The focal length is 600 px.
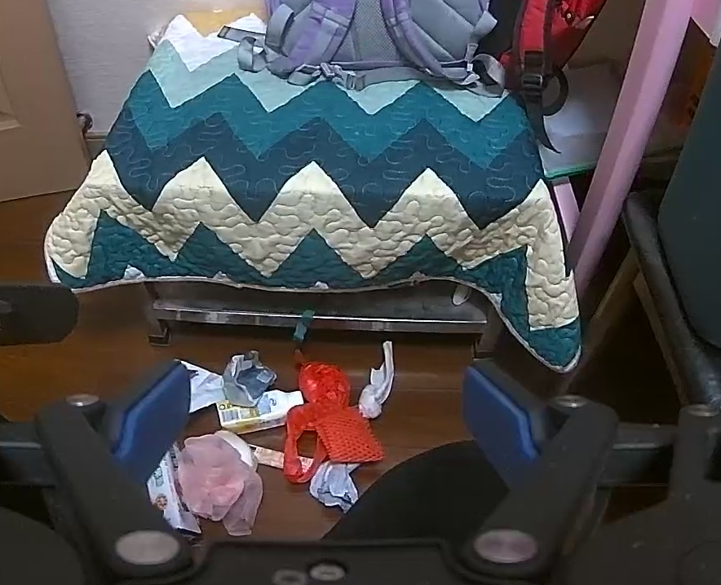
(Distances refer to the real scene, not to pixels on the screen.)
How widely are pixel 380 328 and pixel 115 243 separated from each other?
1.394ft

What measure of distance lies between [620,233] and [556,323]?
6.04 inches

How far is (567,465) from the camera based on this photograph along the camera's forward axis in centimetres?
7.6

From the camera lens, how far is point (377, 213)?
74.9 centimetres

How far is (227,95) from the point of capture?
2.798 feet

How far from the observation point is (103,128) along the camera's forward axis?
1286 millimetres

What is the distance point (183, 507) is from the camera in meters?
0.805

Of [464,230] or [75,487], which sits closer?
[75,487]

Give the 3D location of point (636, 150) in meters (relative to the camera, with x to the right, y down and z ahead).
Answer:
(0.335, -0.163, 0.665)

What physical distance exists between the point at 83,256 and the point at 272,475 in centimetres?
42.6

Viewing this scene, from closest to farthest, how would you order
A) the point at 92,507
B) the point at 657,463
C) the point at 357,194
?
the point at 92,507 < the point at 657,463 < the point at 357,194

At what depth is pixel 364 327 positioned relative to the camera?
3.149 ft

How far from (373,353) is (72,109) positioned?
801mm

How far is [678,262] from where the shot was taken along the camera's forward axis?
544 millimetres

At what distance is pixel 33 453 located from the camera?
81 mm

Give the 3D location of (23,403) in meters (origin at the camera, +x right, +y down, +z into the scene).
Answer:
(-0.587, 0.210, 0.943)

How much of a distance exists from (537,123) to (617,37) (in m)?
0.418

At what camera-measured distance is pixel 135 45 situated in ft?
3.595

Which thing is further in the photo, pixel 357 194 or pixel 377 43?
pixel 377 43

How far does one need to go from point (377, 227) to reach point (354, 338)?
33.0cm

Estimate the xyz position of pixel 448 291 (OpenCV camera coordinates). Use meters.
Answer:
(0.142, -0.001, 0.976)

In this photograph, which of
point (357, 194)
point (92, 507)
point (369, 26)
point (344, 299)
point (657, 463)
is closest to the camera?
point (92, 507)

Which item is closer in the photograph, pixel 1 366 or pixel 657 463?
pixel 657 463
